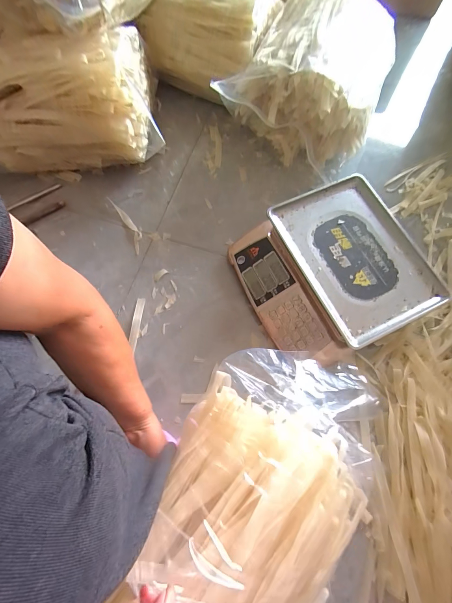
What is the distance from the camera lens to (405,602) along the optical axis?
1.447 ft

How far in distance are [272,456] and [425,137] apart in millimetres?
1054

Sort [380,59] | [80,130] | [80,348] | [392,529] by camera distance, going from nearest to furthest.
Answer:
[80,348]
[392,529]
[80,130]
[380,59]

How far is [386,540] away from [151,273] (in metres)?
0.71

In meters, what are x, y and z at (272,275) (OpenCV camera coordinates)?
(0.101, -0.054, 0.626)

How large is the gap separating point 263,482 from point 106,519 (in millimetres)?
174

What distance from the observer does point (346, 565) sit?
0.48m

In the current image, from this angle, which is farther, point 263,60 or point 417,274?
point 263,60

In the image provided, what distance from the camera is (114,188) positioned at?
78.3 centimetres

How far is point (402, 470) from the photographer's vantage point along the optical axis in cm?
51.7

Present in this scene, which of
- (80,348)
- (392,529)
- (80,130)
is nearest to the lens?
(80,348)

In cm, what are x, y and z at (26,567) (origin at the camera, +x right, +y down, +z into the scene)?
(-9.7, 13.0, 13.1)

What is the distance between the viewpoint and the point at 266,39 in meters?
0.72

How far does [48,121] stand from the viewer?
644 millimetres

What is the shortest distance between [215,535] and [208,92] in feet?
3.20

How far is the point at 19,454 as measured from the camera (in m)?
0.16

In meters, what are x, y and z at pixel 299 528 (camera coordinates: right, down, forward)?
(0.079, 0.245, 0.286)

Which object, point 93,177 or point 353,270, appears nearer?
point 353,270

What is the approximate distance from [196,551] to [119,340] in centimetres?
24.9

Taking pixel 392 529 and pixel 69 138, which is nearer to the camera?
pixel 392 529

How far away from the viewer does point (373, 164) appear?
80.3 centimetres

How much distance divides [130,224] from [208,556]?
677 millimetres

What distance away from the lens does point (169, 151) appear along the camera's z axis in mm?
836
